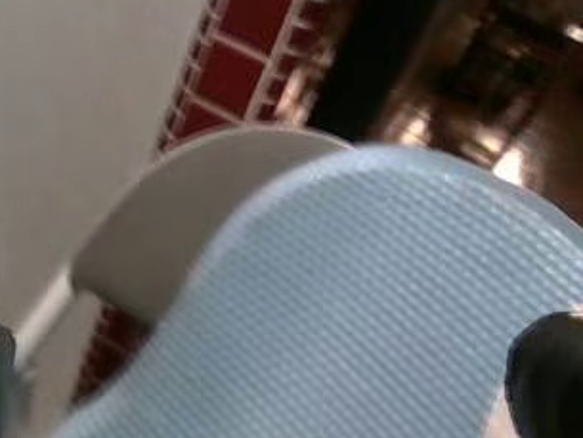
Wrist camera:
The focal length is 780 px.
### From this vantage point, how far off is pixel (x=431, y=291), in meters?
approximately 0.385 m

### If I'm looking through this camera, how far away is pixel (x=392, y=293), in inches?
approximately 15.3 in

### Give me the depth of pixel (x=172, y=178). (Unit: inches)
approximately 20.9 in

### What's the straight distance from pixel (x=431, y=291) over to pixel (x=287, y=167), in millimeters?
approximately 157 mm

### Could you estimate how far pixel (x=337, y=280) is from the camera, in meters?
approximately 0.398 m

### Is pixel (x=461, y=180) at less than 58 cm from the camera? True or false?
true

